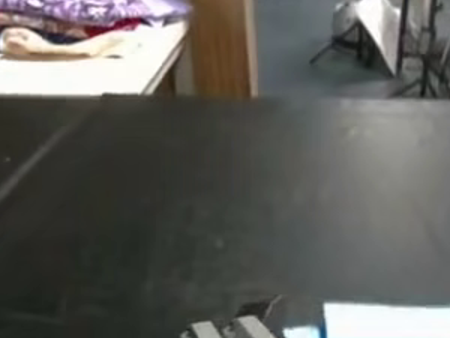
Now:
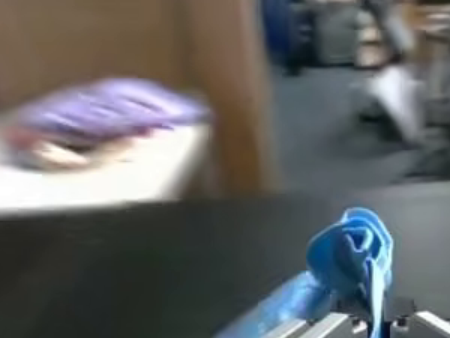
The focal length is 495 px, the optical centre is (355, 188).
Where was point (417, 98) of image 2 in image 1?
[396, 26]
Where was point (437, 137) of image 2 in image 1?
[414, 68]
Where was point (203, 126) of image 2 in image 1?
[184, 25]
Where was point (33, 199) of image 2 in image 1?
[7, 85]
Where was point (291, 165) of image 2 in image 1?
[266, 85]
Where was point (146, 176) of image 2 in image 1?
[128, 72]
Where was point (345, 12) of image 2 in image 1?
out of view
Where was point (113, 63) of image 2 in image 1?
out of view
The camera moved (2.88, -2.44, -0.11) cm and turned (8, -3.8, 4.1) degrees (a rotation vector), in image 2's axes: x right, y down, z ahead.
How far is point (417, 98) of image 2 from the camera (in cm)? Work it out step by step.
Match in image 1: (396, 26)
Lens distortion: small
Without the rotation = (396, 26) rotated by (-8, 3.8, -4.1) degrees = (418, 95)
Disparity in y = 95 - 98 = -3 px, too small to triangulate
Depth ≈ 338.1 cm
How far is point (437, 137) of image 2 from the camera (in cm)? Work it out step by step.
Match in image 1: (414, 68)
Lens distortion: small
Without the rotation = (414, 68) rotated by (-8, 3.8, -4.1) degrees = (440, 133)
Disparity in y = 133 - 137 = -4 px, too small to triangulate
Depth ≈ 333.0 cm
